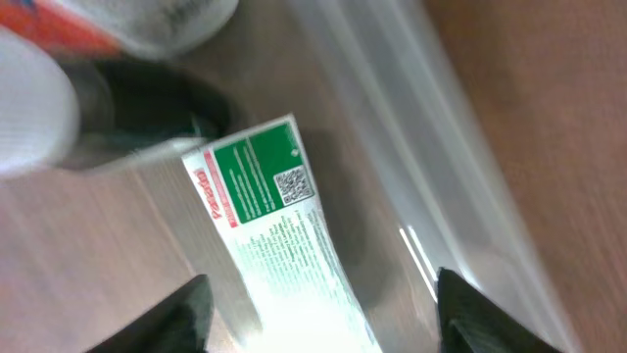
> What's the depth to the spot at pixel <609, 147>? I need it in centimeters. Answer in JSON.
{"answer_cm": 17.2}
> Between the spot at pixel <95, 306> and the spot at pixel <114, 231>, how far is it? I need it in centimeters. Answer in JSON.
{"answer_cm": 4.5}
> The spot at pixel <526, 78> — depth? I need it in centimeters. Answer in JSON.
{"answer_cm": 16.7}
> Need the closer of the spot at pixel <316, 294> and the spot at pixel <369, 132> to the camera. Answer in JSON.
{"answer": "spot at pixel <316, 294>"}
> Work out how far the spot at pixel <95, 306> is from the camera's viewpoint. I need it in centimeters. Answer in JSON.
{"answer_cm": 17.6}
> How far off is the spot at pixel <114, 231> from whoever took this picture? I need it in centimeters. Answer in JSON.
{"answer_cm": 17.2}
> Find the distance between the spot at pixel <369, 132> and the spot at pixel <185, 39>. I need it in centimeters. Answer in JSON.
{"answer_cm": 10.1}
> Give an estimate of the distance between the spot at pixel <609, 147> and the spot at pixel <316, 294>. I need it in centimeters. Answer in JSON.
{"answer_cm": 17.7}
